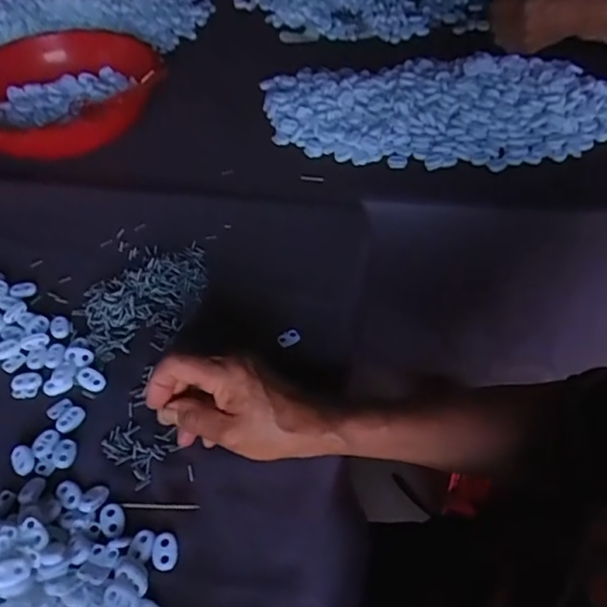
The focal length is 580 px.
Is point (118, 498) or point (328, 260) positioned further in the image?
point (328, 260)

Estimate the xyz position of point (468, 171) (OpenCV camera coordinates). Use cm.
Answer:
(18.4, -14.6, 64.5)

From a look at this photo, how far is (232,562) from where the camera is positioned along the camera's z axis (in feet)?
1.205

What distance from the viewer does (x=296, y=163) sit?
0.668 metres

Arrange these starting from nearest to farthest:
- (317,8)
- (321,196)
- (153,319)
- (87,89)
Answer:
(153,319), (321,196), (87,89), (317,8)

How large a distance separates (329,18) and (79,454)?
731mm

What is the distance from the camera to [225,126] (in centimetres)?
68.2

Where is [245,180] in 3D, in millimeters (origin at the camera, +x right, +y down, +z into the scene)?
(-63, -133, 636)

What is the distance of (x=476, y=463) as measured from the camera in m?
0.387

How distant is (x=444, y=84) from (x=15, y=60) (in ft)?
1.690

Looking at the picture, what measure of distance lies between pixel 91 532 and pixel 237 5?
86.7 centimetres

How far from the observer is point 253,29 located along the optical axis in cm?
94.3

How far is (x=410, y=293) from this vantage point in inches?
27.30

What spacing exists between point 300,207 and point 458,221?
6.59 inches

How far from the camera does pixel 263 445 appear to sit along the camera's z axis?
1.250 feet

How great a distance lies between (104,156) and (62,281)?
0.164 metres

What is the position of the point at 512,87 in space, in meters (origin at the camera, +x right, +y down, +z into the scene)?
(0.245, -0.253, 0.683)

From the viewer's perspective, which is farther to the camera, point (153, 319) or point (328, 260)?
point (328, 260)

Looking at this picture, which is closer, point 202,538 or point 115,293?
point 202,538

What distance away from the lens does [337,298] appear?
70.9 cm

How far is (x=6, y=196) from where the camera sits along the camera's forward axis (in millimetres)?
619

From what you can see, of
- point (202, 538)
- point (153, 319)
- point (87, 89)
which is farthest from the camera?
point (87, 89)

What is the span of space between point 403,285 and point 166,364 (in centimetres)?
36.9
